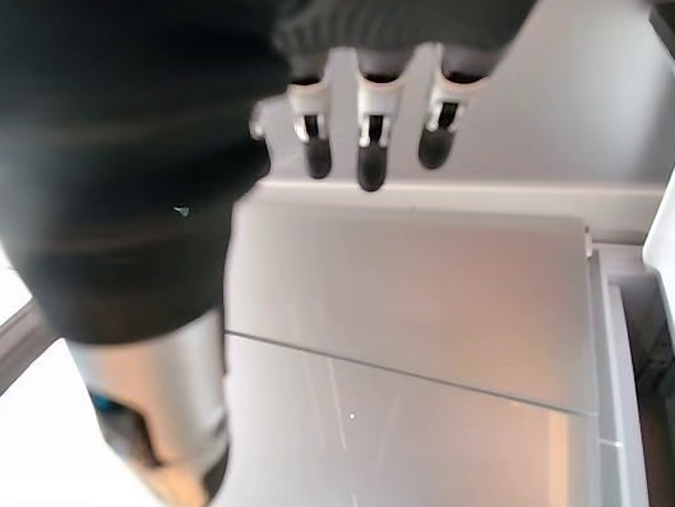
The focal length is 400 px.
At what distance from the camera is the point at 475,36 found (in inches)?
3.44

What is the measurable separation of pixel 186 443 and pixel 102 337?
1.31 inches

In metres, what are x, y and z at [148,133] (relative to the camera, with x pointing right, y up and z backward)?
(-0.025, 0.016, -0.052)

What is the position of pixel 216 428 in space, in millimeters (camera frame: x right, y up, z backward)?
(-28, -41, -91)

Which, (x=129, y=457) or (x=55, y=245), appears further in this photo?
(x=129, y=457)

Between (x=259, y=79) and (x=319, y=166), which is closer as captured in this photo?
(x=259, y=79)

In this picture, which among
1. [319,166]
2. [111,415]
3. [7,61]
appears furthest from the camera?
[319,166]

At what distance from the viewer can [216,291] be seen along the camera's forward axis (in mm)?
79

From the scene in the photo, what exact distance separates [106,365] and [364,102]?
139mm

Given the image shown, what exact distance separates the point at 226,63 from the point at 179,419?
0.221 ft

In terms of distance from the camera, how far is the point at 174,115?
0.173 ft

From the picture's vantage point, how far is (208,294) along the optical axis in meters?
0.08

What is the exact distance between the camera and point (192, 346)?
76 mm

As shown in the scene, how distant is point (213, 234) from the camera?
0.07 meters

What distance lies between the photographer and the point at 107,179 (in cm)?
5.4

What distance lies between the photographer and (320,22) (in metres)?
0.07

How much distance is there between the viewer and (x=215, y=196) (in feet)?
0.21

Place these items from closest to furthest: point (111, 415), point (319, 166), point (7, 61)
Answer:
point (7, 61), point (111, 415), point (319, 166)

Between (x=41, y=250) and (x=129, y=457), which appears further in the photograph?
(x=129, y=457)

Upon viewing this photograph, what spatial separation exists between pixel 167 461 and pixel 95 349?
3.3cm

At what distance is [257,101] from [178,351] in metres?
0.05

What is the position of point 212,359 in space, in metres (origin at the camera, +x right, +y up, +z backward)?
(-0.026, -0.022, -0.083)
